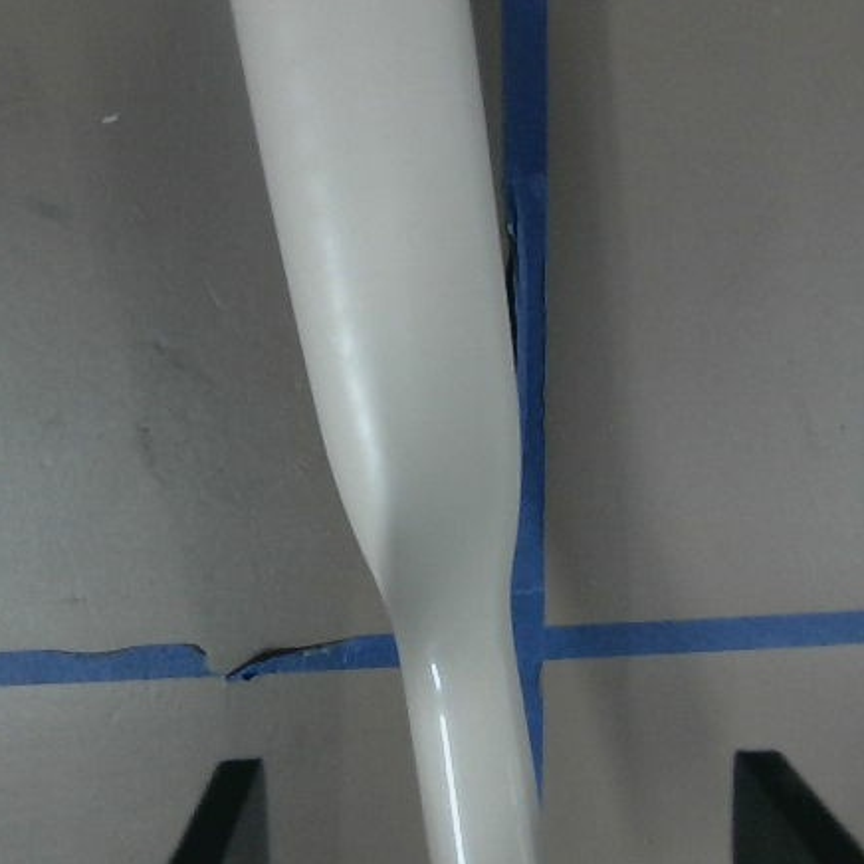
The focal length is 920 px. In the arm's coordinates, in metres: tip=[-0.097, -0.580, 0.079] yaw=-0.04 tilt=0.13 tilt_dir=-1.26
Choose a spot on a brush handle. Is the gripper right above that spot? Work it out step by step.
Brush handle: at (363, 78)
Spot straight below the gripper: (486, 747)
Gap right in the picture ≈ -0.018 m
Gap up in the picture ≈ 0.120 m
Picture right, in the arm's axes = (cos(yaw), sin(yaw)) = (cos(-0.04), sin(-0.04)) = (0.999, -0.040)
Picture up, in the arm's axes = (-sin(yaw), cos(yaw)) = (0.040, 0.999)
Move = gap right × picture right + gap up × picture up = -0.018 × (0.999, -0.040) + 0.120 × (0.040, 0.999) = (-0.013, 0.121) m
New position = tip + move = (-0.097, -0.580) + (-0.013, 0.121) = (-0.110, -0.459) m
Distance to move = √((-0.013)² + 0.121²) = 0.122 m
Lined up (within 0.02 m)? 0.122 ≥ 0.02, so no
